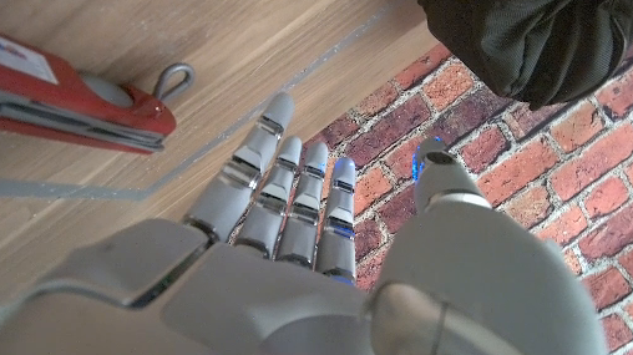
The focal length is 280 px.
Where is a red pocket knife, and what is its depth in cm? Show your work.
Position in the image: (41, 82)
Edges: (35, 135), (52, 55)
Size in the image = √((52 - 35)² + (135 - 55)²) = 82 px
True size ≈ 3.6 cm
Depth = focal length × true size / size in the image = 280 × 3.6 / 82 = 12.3 cm
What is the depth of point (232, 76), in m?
0.240
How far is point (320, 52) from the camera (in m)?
0.301
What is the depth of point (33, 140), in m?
0.171
